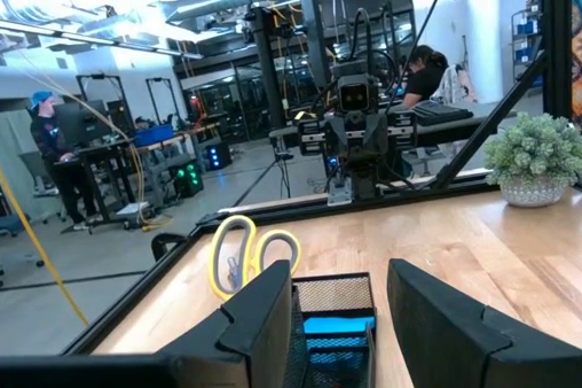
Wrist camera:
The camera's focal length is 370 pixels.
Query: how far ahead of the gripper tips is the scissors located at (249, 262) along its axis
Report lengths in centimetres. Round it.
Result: 17 centimetres
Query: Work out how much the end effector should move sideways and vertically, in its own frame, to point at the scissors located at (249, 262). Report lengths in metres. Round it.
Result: Left 0.05 metres / down 0.09 metres
